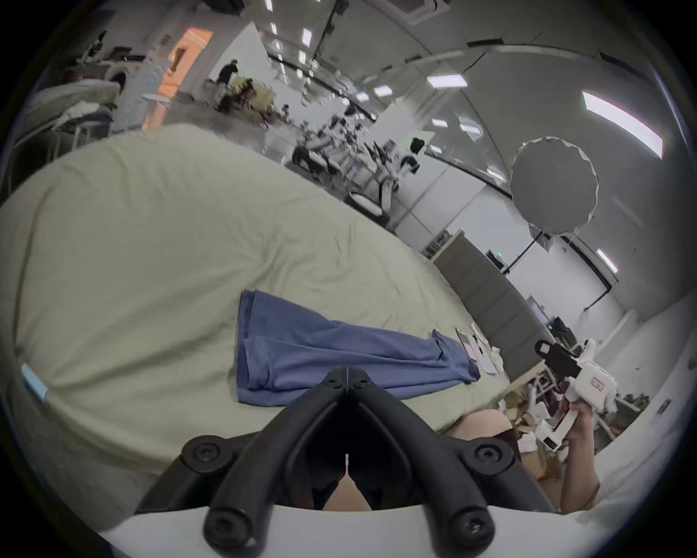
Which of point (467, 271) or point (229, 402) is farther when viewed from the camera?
point (467, 271)

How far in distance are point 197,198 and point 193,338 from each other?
1.082 feet

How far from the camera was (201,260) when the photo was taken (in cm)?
25.7

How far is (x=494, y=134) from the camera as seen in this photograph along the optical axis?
5.211 m

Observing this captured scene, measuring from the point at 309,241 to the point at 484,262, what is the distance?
4.324ft

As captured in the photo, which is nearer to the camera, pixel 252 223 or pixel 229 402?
pixel 229 402

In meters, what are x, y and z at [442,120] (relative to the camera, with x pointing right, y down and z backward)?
(3.839, -6.538, -6.244)

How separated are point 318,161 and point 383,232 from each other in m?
3.124

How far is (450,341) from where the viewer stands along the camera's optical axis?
0.591 m

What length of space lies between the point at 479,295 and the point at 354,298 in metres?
1.178

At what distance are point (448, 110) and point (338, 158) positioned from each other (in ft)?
16.901

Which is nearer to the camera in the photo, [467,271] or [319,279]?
[319,279]

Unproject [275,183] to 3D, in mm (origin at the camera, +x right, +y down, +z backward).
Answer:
(-282, -369, -705)

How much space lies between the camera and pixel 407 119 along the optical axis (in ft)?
16.125

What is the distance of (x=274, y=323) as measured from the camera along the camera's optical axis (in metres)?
0.264

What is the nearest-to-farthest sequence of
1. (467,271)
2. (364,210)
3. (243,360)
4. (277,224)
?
(243,360) → (277,224) → (467,271) → (364,210)

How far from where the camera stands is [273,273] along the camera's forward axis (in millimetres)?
346

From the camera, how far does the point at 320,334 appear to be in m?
0.302

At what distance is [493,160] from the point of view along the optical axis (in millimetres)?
6624

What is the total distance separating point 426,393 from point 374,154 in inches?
120.77

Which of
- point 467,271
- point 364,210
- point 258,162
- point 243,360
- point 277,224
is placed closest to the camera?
point 243,360

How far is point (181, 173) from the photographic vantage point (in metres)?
0.362

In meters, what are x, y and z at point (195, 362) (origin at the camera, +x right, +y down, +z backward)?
(-0.158, 0.085, -0.162)
